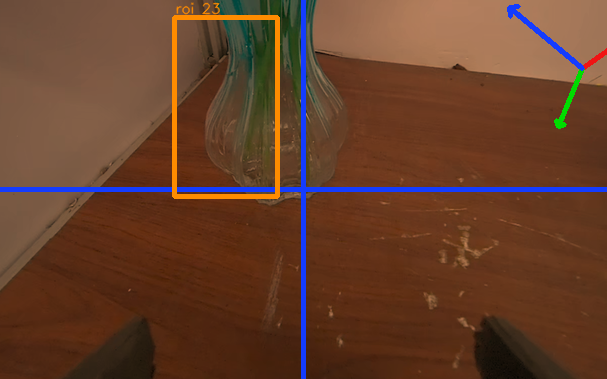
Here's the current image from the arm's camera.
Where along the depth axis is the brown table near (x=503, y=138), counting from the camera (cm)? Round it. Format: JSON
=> {"estimate_cm": 34}
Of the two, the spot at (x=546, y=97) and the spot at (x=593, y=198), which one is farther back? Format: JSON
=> {"estimate": "spot at (x=546, y=97)"}
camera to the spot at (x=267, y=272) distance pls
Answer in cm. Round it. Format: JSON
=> {"estimate_cm": 25}
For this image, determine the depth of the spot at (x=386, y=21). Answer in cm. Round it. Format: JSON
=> {"estimate_cm": 46}
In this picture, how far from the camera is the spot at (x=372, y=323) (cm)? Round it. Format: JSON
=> {"estimate_cm": 22}
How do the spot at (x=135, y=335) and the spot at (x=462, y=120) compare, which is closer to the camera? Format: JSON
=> {"estimate": "spot at (x=135, y=335)"}
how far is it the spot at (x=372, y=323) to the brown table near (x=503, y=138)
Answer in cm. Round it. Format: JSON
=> {"estimate_cm": 23}
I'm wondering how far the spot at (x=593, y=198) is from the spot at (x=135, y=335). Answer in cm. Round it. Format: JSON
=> {"estimate_cm": 34}
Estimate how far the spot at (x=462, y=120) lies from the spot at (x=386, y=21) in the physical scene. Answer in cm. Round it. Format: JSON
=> {"estimate_cm": 19}
